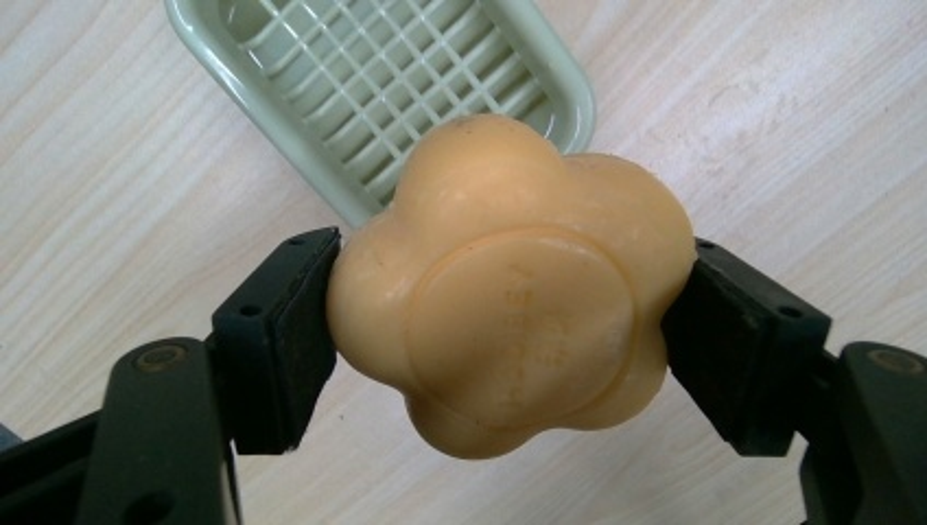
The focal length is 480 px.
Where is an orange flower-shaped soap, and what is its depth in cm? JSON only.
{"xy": [508, 300], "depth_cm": 7.5}
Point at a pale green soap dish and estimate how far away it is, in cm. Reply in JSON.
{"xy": [547, 84], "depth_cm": 15.8}
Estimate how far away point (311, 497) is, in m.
0.21
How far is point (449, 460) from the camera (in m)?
0.21
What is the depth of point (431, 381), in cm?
7.9
